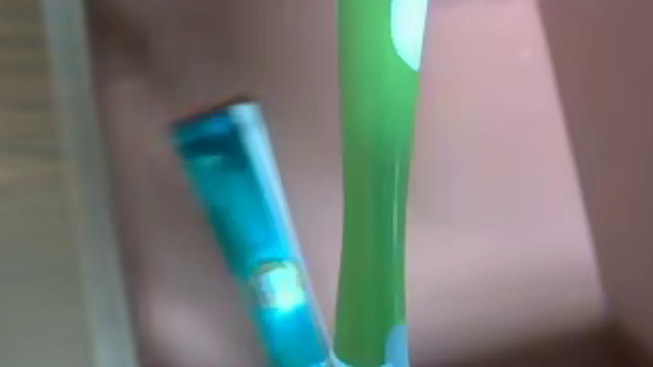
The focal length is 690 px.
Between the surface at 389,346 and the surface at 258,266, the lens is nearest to the surface at 389,346.
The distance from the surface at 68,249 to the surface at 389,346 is 8 inches.
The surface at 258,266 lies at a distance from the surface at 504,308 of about 4 inches.
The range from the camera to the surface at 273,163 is 10 inches.
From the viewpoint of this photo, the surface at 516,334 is 11 inches away.
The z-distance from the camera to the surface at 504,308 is 11 inches.
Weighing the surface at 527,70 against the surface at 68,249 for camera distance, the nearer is the surface at 68,249.
